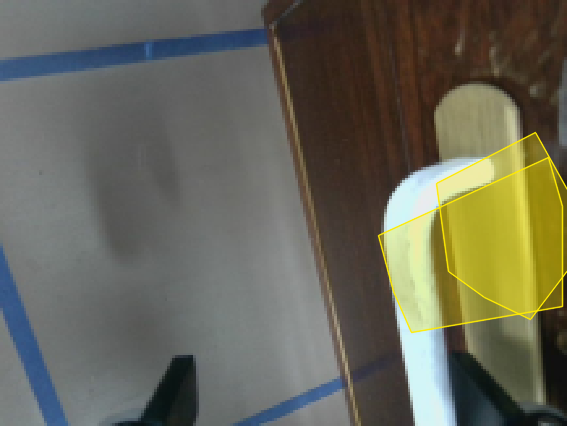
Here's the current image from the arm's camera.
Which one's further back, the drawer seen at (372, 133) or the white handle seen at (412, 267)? drawer
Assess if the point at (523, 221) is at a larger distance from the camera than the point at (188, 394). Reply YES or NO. NO
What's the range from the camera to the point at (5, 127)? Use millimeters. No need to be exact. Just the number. 205
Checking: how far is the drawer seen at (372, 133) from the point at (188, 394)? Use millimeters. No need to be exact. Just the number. 121
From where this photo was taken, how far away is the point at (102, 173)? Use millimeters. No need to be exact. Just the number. 224
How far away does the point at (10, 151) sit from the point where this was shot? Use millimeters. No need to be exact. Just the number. 207
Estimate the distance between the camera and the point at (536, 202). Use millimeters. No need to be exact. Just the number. 109
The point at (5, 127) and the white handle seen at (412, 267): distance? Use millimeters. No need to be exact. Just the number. 207
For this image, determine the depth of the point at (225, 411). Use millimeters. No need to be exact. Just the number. 267
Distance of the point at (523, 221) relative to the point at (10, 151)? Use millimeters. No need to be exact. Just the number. 228
